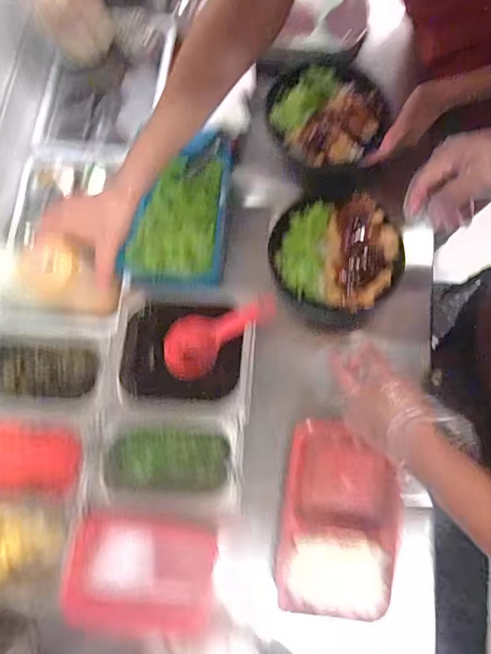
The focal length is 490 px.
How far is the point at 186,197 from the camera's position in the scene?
2.152 feet

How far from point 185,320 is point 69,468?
8.68 inches

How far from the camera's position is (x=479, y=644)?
1.399 meters

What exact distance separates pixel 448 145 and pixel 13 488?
0.635 m

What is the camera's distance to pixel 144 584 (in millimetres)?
604

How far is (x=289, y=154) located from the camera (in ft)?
2.379

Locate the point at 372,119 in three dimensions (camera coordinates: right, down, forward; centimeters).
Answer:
(19.0, -30.9, 64.9)

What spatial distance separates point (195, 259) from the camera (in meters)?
0.667

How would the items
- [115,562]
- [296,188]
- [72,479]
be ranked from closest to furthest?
[115,562] < [72,479] < [296,188]

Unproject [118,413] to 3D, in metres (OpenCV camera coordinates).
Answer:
(-0.144, 0.094, 0.648)

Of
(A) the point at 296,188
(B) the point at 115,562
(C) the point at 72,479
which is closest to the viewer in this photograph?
(B) the point at 115,562

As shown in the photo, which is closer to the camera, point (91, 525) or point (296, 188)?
point (91, 525)

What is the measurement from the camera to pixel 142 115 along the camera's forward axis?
766 millimetres

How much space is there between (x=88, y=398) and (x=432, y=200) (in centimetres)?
48.2

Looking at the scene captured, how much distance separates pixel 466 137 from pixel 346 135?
22.3 centimetres

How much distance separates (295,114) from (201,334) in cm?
36.0

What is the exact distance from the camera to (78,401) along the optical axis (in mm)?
664

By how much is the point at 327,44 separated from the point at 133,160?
1.298 ft

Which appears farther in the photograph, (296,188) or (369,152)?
(296,188)

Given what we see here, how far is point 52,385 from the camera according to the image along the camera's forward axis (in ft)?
2.303

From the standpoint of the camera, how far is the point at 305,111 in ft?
2.305

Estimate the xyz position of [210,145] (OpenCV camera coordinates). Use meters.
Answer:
(-0.042, -0.266, 0.674)
